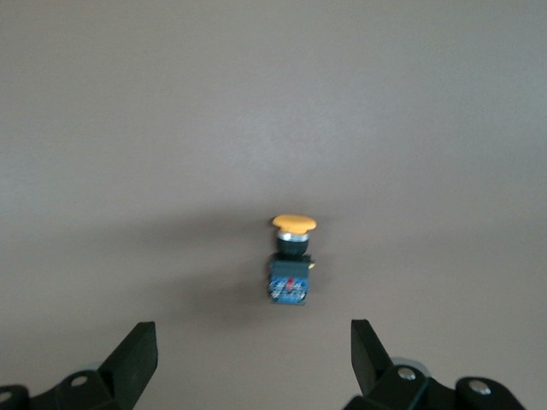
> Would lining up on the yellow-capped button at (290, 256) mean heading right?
Yes
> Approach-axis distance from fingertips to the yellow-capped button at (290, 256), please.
About 5.4 inches
